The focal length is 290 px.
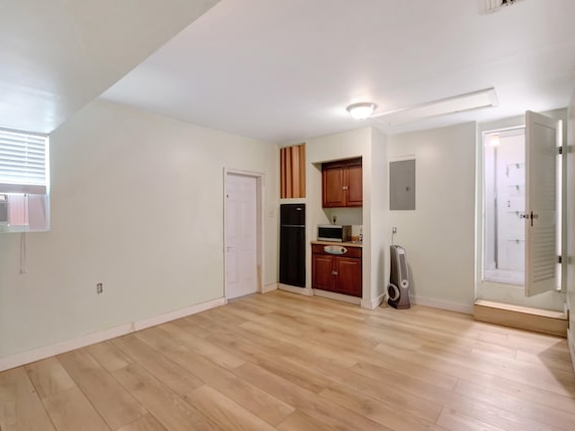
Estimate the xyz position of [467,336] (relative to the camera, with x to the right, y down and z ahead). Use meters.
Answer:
(2.07, 1.38, 3.35)

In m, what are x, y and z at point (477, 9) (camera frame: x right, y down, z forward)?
(1.16, -1.26, 1.78)

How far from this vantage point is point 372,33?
6.64 feet

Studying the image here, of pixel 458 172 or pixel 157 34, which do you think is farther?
pixel 458 172

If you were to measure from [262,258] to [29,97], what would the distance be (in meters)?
3.81

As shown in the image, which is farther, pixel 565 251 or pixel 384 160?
pixel 384 160

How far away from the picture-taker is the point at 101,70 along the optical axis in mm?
1683

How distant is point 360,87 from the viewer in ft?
9.61

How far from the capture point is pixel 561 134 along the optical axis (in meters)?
3.51

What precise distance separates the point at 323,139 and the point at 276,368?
11.5 feet

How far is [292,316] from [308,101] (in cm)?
277

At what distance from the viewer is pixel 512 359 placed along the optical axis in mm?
2829

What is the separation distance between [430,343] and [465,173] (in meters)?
2.40

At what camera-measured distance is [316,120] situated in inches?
157

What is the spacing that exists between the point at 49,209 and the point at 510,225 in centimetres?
658

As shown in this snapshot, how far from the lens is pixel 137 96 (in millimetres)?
3104

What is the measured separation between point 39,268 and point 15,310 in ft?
1.33

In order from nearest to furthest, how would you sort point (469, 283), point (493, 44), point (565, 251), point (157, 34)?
1. point (157, 34)
2. point (493, 44)
3. point (565, 251)
4. point (469, 283)

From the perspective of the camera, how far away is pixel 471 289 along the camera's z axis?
4083mm

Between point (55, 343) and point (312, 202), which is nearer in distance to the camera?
point (55, 343)

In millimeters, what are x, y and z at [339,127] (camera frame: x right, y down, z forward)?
(769, -1319, 4337)

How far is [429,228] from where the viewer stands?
4465mm

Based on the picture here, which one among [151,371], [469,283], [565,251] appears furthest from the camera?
[469,283]
